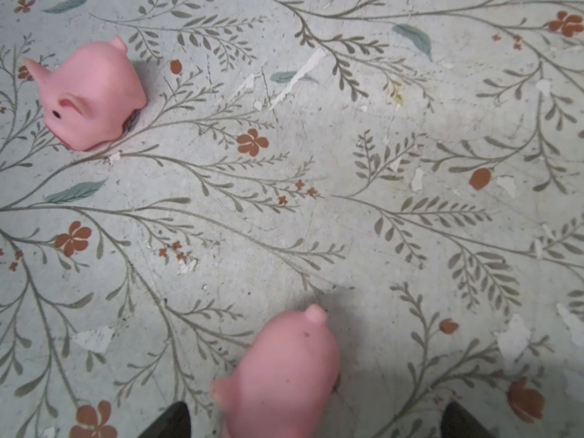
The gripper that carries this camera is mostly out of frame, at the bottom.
The distance between the camera and the pink pig comes out to 89 millimetres.
The lateral offset of the pink pig from the gripper fingertips is 9 millimetres left.
In the wrist camera frame, the gripper points at the pink pig by going up.
